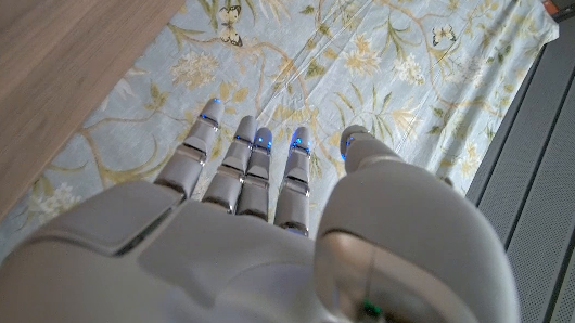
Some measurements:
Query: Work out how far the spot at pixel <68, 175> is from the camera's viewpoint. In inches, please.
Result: It's roughly 16.2 inches from the lens.
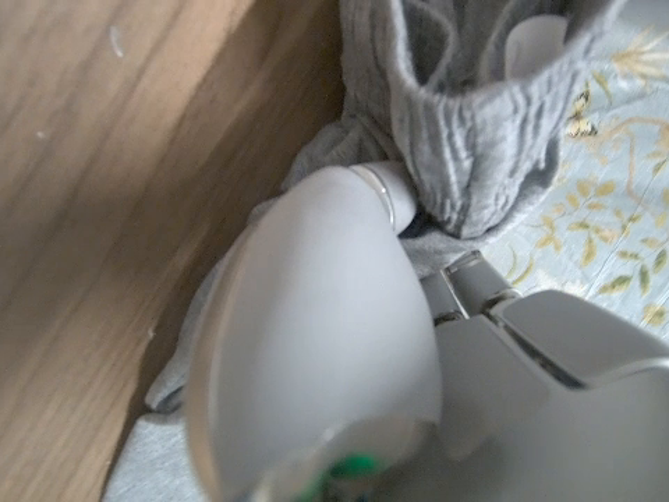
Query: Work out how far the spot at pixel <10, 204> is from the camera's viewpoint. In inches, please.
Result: It's roughly 3.4 inches from the lens.
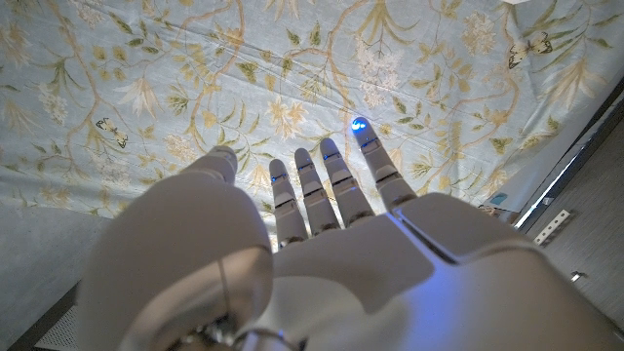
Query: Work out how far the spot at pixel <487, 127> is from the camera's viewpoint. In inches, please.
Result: It's roughly 22.7 inches from the lens.
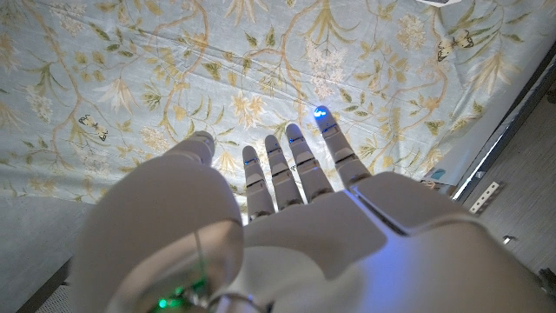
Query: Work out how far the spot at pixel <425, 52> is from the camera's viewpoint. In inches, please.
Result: It's roughly 21.0 inches from the lens.
